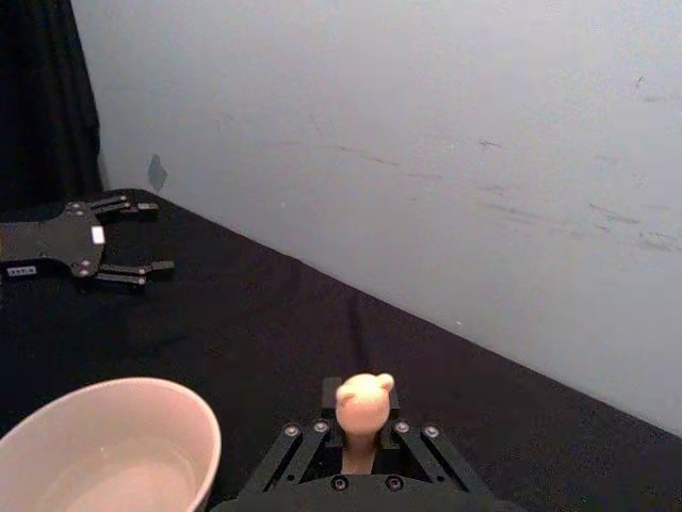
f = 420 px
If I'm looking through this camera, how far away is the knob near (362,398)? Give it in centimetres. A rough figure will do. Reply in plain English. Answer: Measured from the camera, the knob near (362,398) is 13cm away.
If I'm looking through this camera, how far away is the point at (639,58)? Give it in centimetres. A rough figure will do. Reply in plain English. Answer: Measured from the camera, the point at (639,58) is 32cm away.
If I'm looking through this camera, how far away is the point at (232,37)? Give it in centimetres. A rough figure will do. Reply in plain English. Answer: Measured from the camera, the point at (232,37) is 57cm away.
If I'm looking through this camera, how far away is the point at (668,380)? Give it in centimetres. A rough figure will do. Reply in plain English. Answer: Measured from the camera, the point at (668,380) is 38cm away.
